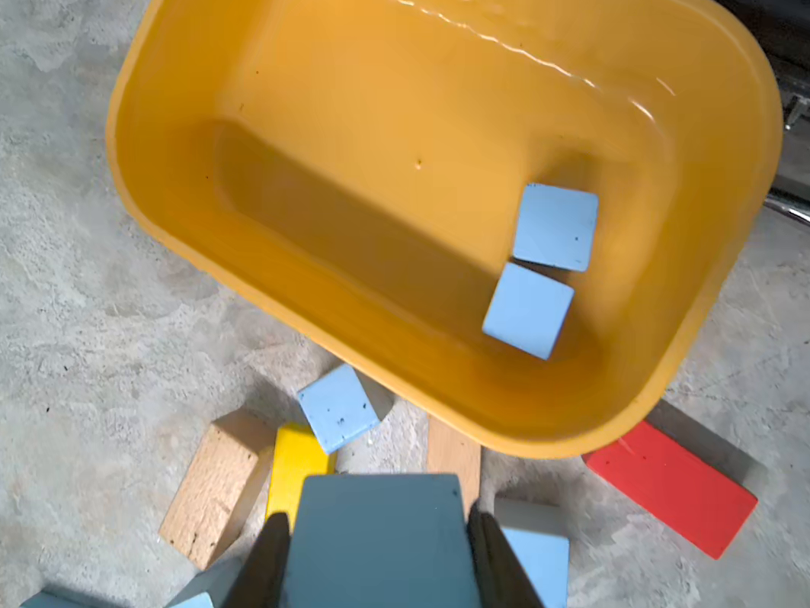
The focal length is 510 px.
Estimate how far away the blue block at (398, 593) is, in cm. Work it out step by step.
True span ≈ 2.8 cm
Edge pixels: (283, 593), (478, 593)
Span in the image = 478 − 283 = 195 px
Depth = focal length × true span / span in the image = 510 × 2.8 / 195 = 7.3 cm
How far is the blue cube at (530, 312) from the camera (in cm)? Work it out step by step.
True span ≈ 2.9 cm
Edge pixels: (493, 297), (562, 325)
Span in the image = √((562 − 493)² + (325 − 297)²) = 74 px
Depth = focal length × true span / span in the image = 510 × 2.9 / 74 = 20.0 cm
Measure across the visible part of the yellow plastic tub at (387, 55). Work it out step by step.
True span ≈ 24.2 cm
Edge pixels: (152, 0), (720, 284)
Span in the image = √((720 − 152)² + (284 − 0)²) = 635 px
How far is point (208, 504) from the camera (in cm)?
24.4
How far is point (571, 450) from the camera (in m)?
0.17
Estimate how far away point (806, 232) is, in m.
0.22
